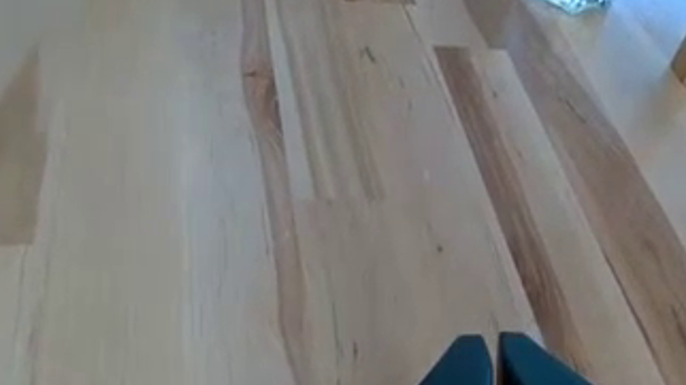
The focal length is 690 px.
Estimate the camera's range to the spot at pixel (118, 13).
36.4 cm.
Which of these two is further from the camera: the spot at pixel (446, 107), the spot at pixel (418, 349)?
The spot at pixel (446, 107).
The spot at pixel (62, 207) and the spot at pixel (269, 122): which of them is farther from the lens?
The spot at pixel (269, 122).
What is the direct line distance between the spot at pixel (118, 13) and the spot at pixel (269, 122)?
10.4 cm.
Estimate the distance between the camera and the spot at pixel (427, 145).
32.7 cm.
Estimate the distance between the camera and the spot at pixel (480, 145).
33.2 cm.
Straight-line distance, the spot at pixel (62, 207) to the spot at pixel (480, 145)?
18.3 cm.
